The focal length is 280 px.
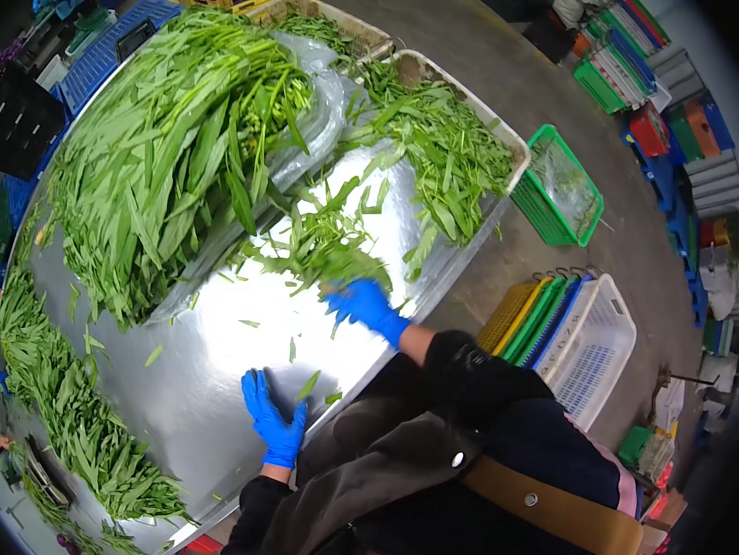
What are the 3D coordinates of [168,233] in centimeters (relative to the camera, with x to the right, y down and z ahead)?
(-26.5, -5.8, 30.4)

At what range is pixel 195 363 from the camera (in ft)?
1.56

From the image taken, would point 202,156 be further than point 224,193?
No

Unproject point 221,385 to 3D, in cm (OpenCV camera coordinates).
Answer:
(-29.0, 21.5, 47.7)

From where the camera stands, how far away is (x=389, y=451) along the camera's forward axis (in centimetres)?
26.0

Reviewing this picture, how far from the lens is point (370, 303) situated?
1.468 feet

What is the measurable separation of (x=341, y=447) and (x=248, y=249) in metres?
0.37

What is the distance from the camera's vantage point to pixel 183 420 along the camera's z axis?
460 millimetres

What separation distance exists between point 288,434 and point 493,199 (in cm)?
60.5

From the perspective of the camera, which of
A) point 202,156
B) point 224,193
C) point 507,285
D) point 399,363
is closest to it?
point 202,156

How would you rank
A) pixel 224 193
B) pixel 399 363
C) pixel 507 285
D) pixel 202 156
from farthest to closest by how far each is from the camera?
pixel 507 285 > pixel 399 363 > pixel 224 193 > pixel 202 156

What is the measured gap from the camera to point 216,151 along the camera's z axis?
0.956 ft

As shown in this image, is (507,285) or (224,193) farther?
(507,285)

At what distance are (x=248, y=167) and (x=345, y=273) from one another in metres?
0.22

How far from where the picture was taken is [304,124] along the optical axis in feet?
1.23

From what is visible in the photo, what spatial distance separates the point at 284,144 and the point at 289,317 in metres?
0.30

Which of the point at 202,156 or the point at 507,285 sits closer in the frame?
the point at 202,156

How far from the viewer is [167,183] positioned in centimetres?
26.9

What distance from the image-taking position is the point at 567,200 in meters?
1.19

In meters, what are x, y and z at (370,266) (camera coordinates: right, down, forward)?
(0.002, -0.019, 0.481)

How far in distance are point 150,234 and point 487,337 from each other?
1.30 metres

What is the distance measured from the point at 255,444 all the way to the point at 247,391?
0.15 metres

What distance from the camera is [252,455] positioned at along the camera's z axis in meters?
0.48
